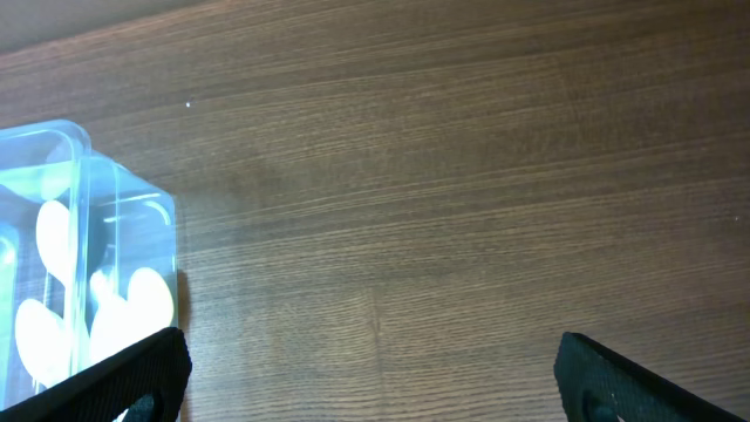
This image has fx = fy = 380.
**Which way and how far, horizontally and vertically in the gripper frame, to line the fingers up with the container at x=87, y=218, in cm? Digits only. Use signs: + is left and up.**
[22.2, -5.7]

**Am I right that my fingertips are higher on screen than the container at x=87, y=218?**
no

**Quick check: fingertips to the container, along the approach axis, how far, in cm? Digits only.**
19.0

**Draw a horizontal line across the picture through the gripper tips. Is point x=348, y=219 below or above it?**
above

